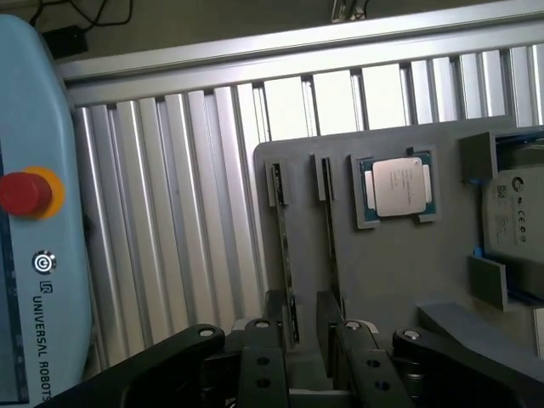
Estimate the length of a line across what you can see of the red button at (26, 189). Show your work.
Real span ≈ 2.8 cm
Edges: (26, 172), (26, 215)
Apparent span = 215 - 172 = 43 px
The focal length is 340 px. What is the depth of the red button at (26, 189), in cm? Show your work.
Distance from the camera = focal length * real span / apparent span = 340 * 2.8 / 43 = 22.1 cm
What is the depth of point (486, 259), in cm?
24.6
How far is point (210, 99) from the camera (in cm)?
27.6
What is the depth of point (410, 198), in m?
0.251
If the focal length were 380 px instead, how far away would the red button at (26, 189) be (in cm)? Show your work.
Distance from the camera = focal length * real span / apparent span = 380 * 2.8 / 43 = 24.7 cm
